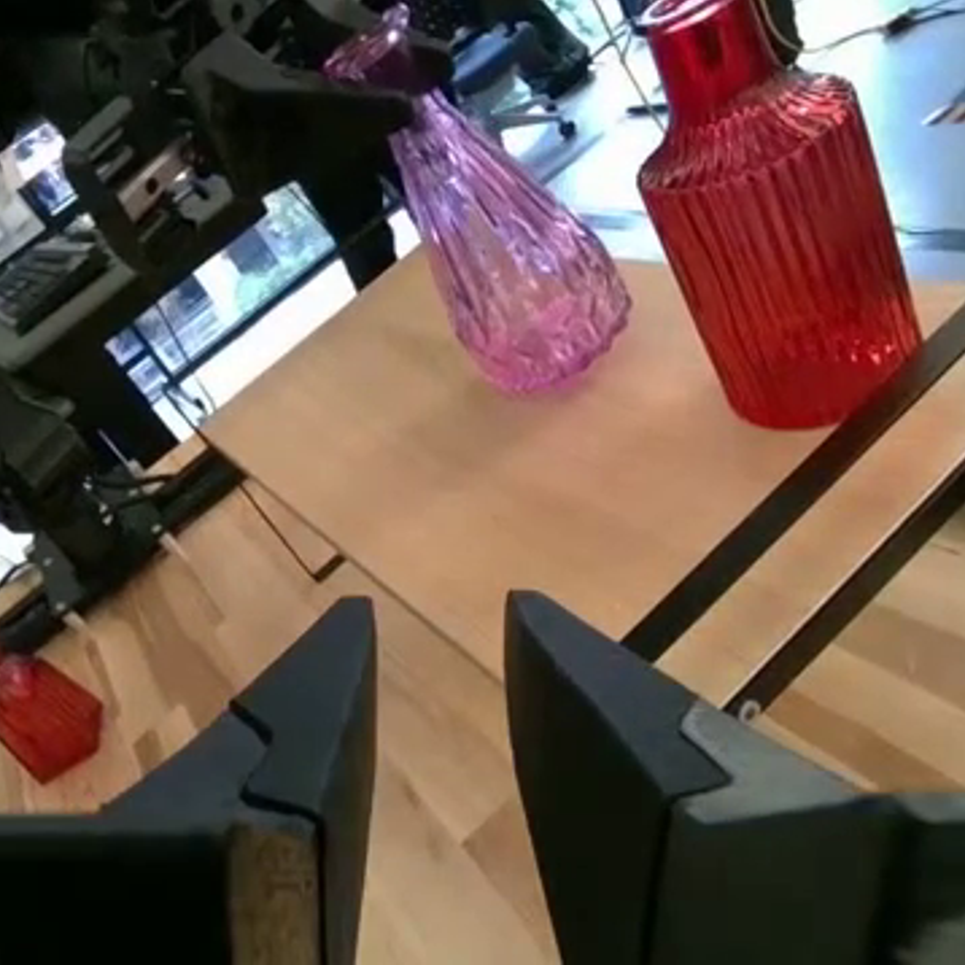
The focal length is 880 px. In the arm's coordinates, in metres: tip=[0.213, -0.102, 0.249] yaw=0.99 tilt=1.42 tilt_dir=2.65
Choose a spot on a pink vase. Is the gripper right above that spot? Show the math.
Pink vase: pixel (502, 252)
Where the gripper would land: below the image
Error right in the image ≈ 0.027 m
Error up in the image ≈ 0.246 m
Image right, in the arm's axes = (cos(yaw), sin(yaw)) = (cos(0.99), sin(0.99)) = (0.549, 0.836)
Image up, in the arm's axes = (-sin(yaw), cos(yaw)) = (-0.836, 0.549)
Move = error right × image right + error up × image up = 0.027 × (0.549, 0.836) + 0.246 × (-0.836, 0.549) = (-0.191, 0.158) m
New position = tip + move = (0.213, -0.102) + (-0.191, 0.158) = (0.022, 0.056) m
Length of the move = √((-0.191)² + 0.158²) = 0.248 m
Lined up (within 0.02 m)? 0.248 ≥ 0.02, so no
